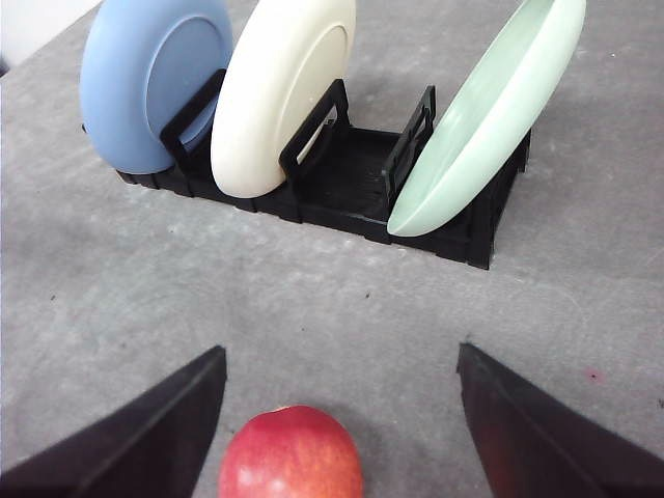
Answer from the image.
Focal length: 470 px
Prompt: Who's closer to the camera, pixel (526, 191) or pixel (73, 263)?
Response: Pixel (526, 191)

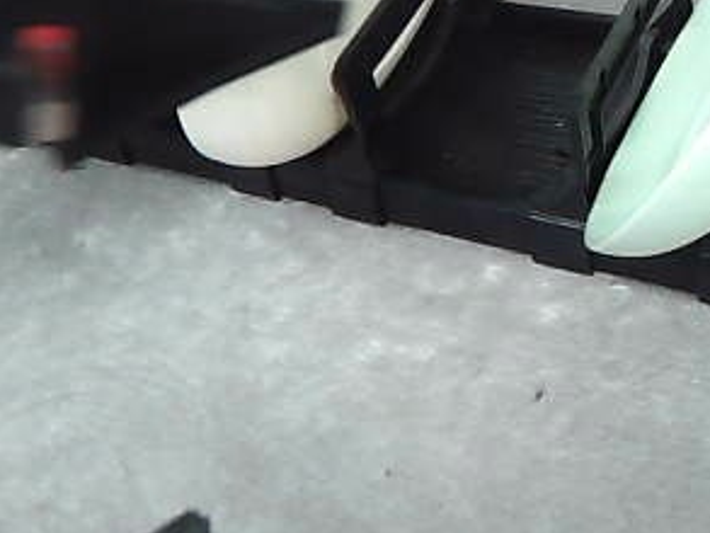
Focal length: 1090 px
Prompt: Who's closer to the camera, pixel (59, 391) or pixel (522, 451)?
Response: Pixel (522, 451)

